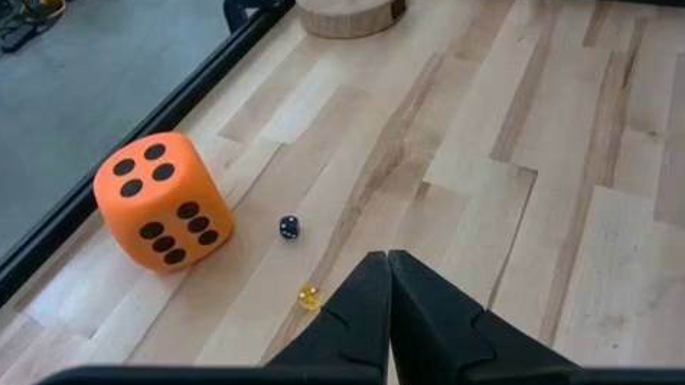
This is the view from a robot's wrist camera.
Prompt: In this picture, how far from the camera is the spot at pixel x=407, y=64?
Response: Its depth is about 50.8 cm.

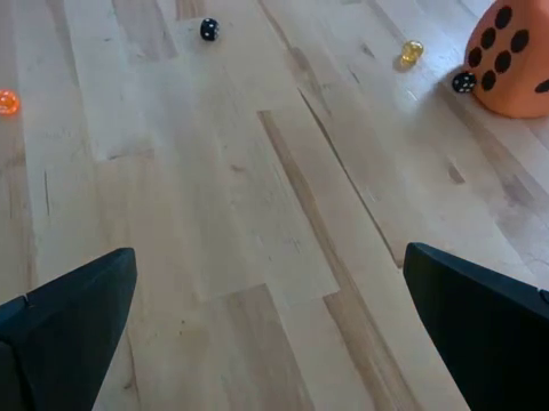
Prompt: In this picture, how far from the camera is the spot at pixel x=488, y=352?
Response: Its depth is about 8.1 cm.

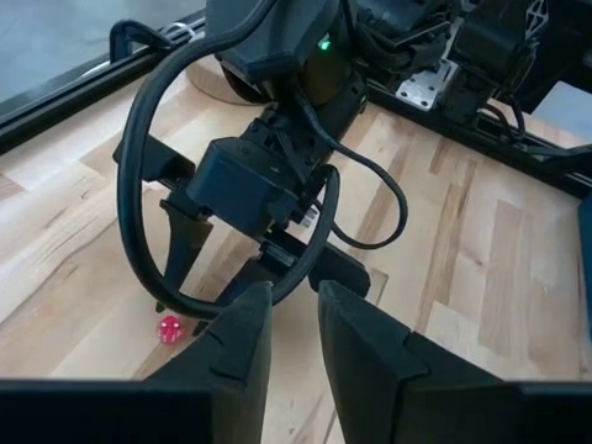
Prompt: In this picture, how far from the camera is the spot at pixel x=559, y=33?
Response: Its depth is about 74.0 cm.

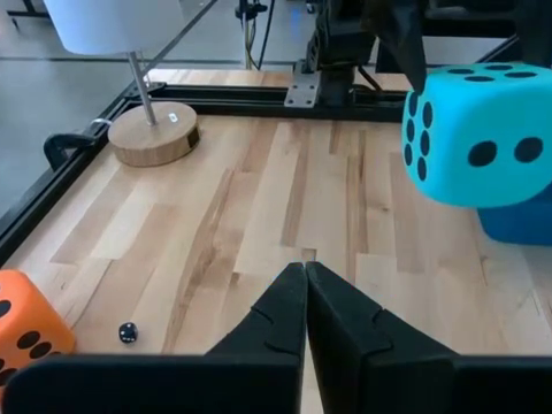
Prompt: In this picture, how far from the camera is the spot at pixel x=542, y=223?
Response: Its depth is about 38.4 cm.

